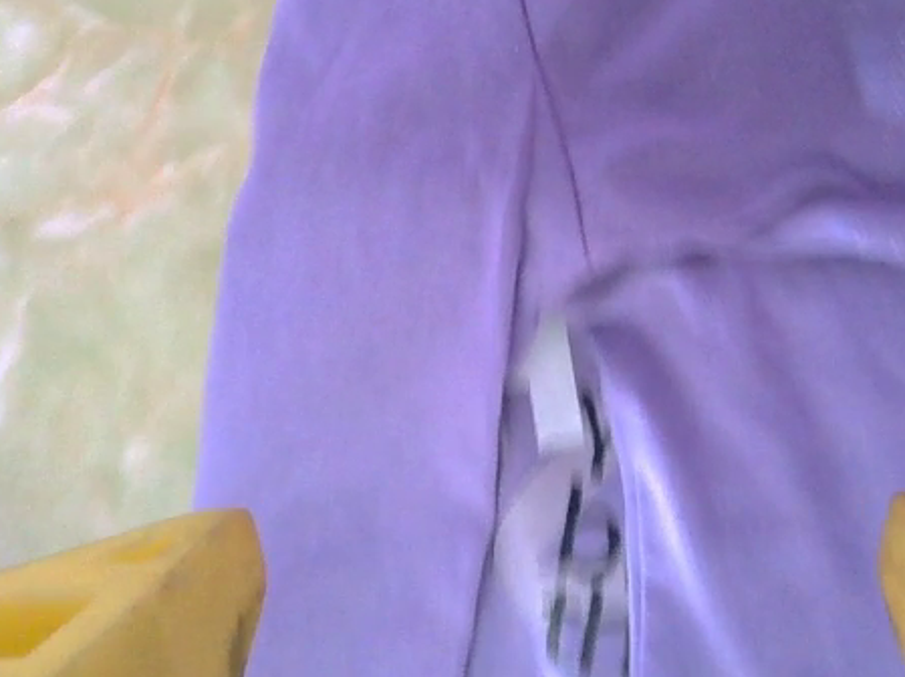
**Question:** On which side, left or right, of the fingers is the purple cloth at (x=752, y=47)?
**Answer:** right

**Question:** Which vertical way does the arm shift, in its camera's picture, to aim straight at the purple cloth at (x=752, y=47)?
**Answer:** up

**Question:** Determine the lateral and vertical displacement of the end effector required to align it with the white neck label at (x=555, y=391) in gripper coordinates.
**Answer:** 2 millimetres left, then 35 millimetres down

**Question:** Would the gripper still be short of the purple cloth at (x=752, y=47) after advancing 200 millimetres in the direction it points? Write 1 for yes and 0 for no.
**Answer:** 0

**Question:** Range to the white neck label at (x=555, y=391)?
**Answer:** 177 millimetres

